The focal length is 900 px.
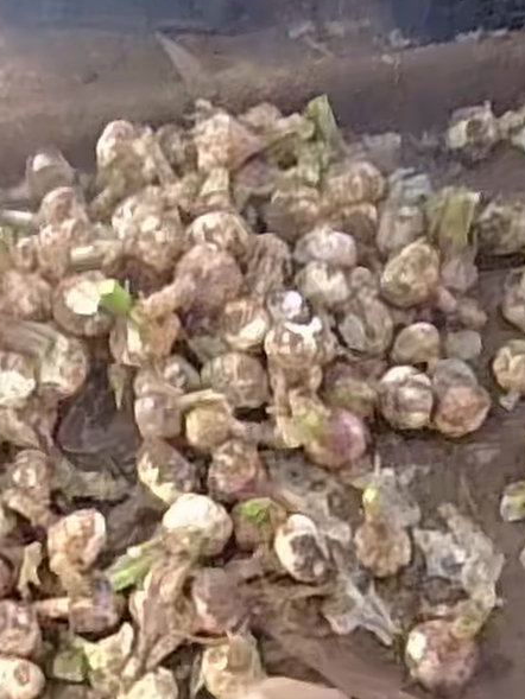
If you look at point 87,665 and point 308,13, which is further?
point 308,13

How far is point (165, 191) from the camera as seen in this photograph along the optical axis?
0.857 metres

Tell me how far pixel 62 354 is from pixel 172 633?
0.827 feet

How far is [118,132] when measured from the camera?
88.3 centimetres

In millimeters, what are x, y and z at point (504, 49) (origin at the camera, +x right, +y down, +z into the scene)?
(252, -316, 977)

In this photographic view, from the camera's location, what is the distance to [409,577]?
73.4 centimetres

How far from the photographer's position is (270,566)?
2.360ft

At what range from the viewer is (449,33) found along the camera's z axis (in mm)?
983

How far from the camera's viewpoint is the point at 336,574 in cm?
72.9

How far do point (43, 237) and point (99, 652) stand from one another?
0.378 metres

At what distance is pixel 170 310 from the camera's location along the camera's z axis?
0.769m

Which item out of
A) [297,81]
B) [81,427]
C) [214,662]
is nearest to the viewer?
[214,662]

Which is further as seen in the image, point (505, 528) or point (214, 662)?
point (505, 528)

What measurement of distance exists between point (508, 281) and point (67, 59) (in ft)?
1.714

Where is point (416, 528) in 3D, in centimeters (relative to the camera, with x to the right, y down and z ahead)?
(12.4, 14.6, 75.1)

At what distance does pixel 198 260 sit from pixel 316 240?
0.142 metres

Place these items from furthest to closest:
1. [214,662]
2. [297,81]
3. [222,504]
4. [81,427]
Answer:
[297,81] > [81,427] > [222,504] > [214,662]

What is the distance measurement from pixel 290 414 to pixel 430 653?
20.5 cm

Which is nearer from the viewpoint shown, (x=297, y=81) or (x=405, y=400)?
(x=405, y=400)

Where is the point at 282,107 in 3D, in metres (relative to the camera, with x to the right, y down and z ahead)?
(0.019, -0.253, 0.949)

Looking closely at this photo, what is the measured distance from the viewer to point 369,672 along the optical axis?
2.221ft

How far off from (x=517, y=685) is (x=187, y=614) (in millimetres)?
252

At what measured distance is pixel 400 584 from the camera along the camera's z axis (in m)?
0.731
